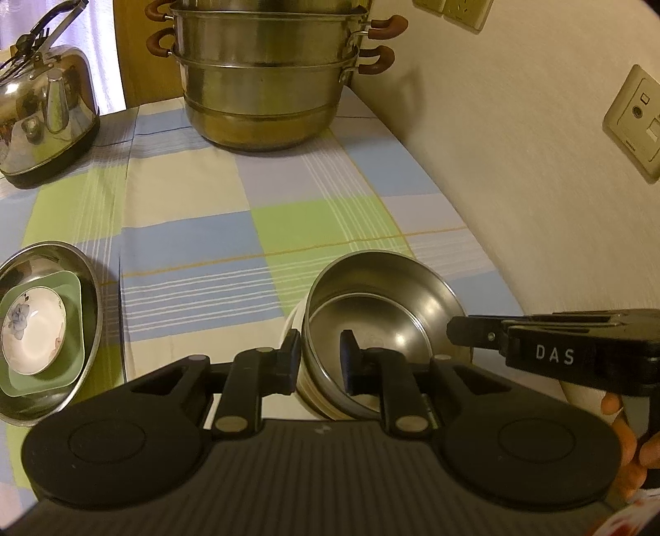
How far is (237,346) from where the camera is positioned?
0.27 m

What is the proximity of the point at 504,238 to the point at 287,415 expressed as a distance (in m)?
0.34

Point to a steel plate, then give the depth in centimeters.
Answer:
(89, 285), 24.8 centimeters

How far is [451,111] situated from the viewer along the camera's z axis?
1.299 feet

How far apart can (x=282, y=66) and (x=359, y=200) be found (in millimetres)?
204

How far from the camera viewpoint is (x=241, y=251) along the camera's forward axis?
1.081ft

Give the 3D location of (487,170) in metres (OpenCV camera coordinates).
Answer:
(0.227, -0.125, 0.367)

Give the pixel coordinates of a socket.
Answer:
(635, 120)

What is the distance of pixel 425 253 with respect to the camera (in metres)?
0.37

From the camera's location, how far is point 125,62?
1.306ft

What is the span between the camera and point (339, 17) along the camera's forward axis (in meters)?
0.28

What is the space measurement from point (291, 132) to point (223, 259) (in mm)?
209

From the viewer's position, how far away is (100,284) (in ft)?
0.90

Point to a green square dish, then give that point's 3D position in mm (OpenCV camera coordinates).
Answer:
(76, 342), at (-247, 82, 228)

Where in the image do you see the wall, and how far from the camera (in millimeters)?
(516, 165), 319 millimeters

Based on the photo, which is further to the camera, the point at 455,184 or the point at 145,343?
the point at 455,184

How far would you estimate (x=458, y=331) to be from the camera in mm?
173

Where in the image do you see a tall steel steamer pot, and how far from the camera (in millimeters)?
[264, 83], 333 millimeters

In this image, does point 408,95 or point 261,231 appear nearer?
point 261,231

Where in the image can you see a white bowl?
(291, 326)

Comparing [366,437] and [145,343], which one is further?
[145,343]

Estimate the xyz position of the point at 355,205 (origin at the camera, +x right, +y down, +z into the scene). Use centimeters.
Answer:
(4.4, -7.3, 39.8)

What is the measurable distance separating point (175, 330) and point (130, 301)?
0.06 m
